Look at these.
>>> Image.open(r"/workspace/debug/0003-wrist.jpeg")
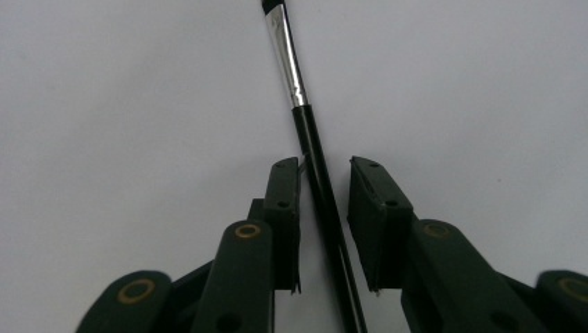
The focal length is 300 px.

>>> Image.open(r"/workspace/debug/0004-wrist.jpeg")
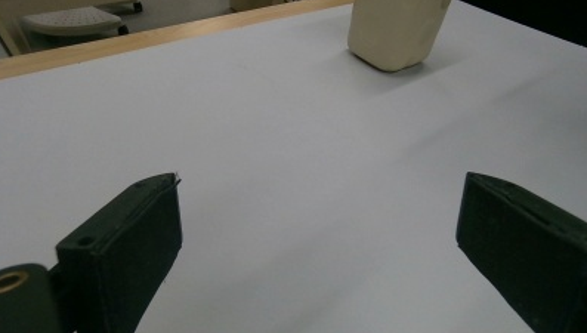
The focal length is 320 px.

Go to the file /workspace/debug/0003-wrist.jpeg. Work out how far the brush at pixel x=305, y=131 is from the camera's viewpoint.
It's 11.0 centimetres away.
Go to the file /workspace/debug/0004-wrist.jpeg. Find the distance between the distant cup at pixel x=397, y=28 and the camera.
It's about 33.0 centimetres away.
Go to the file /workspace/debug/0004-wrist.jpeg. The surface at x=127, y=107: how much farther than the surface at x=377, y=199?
The gap is 5.6 centimetres.
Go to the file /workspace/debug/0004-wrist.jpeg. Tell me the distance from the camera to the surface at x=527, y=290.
It's about 7.3 centimetres away.
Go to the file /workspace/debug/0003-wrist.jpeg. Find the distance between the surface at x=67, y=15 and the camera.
11.8 centimetres from the camera.
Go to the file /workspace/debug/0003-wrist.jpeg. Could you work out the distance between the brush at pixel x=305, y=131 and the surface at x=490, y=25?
It comes to 8.5 centimetres.
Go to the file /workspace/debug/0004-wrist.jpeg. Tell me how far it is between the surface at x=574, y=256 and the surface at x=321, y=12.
Best guess: 49.9 centimetres.
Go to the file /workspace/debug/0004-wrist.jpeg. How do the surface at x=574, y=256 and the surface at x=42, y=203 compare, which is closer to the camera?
It's the surface at x=574, y=256.
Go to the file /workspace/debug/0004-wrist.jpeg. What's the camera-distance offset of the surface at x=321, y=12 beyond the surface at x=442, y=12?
14.7 centimetres farther.
